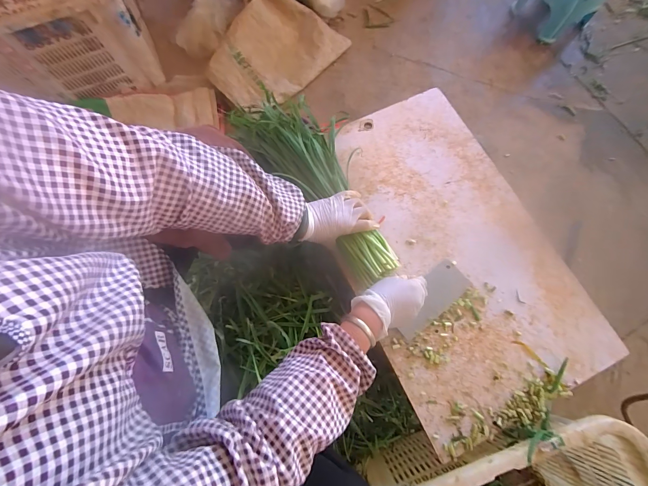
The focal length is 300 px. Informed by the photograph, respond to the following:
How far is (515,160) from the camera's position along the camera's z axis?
1.058 meters

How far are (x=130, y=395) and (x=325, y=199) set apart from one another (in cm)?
39.7

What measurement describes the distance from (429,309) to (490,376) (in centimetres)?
15.5

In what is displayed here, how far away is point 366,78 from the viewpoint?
1.153 m

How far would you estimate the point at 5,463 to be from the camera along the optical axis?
6.82 inches

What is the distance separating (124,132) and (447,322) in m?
0.574

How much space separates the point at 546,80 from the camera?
1176 mm

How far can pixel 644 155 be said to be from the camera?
3.483ft

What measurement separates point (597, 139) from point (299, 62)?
1107 millimetres

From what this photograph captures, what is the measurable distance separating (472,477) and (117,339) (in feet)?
1.724

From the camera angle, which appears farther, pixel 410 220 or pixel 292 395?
pixel 410 220

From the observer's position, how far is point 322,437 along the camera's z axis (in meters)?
0.332

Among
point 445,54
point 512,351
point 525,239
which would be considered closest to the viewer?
point 512,351

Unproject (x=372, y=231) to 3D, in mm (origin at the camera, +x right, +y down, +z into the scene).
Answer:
(91, -22, 562)

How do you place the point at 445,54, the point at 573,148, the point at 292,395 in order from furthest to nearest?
the point at 445,54 → the point at 573,148 → the point at 292,395

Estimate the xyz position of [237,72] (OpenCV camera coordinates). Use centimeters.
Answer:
(-30.0, -58.9, 104.4)

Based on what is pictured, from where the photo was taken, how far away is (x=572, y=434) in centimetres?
47.7

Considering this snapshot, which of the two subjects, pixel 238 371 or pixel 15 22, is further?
pixel 15 22

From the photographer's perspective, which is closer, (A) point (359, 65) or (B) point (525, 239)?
(B) point (525, 239)

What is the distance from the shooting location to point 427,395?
536mm

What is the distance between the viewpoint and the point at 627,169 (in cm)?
104.2

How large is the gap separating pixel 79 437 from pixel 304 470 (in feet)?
0.710

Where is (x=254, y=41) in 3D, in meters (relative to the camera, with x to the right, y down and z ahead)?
(-0.244, -0.707, 1.059)
